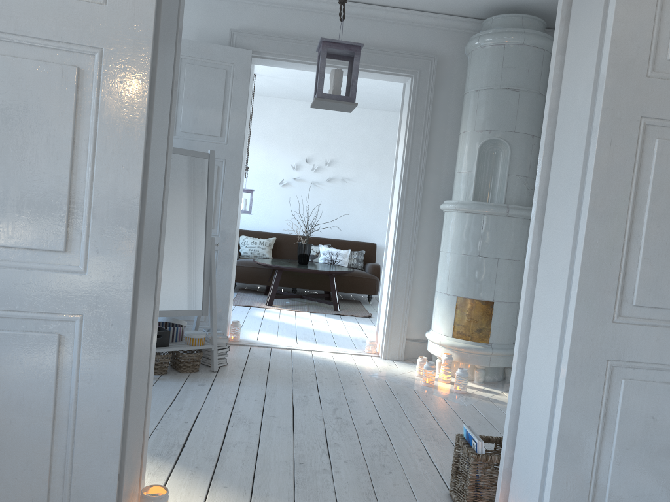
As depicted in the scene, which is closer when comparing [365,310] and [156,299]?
[156,299]

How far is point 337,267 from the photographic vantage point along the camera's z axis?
7.53 metres

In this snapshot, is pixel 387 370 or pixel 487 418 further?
pixel 387 370

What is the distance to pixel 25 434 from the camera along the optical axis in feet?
5.19

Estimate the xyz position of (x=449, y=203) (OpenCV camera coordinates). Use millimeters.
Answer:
(874, -442, 4416)

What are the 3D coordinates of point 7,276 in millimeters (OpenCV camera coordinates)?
(-867, 38, 1536)

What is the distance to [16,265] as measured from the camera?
1.54 m

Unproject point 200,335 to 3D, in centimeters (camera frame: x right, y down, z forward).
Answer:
(-89, 49, 386)

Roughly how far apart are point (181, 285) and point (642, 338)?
2.89m

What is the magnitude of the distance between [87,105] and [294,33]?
3.38 metres

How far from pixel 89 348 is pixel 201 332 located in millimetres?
2361

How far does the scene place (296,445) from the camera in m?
2.80

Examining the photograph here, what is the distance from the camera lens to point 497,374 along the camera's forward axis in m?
4.43

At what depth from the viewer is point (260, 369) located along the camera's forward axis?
408 cm

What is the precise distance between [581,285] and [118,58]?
4.75 ft

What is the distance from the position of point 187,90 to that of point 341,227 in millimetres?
4569

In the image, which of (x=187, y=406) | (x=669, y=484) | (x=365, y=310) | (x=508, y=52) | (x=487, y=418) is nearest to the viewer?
(x=669, y=484)

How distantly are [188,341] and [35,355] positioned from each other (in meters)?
2.31

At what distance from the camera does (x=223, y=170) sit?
454cm

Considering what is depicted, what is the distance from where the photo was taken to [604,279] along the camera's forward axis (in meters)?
1.71

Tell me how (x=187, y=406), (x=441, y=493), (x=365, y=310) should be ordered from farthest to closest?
(x=365, y=310), (x=187, y=406), (x=441, y=493)

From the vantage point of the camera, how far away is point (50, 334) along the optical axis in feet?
5.16

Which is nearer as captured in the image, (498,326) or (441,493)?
(441,493)
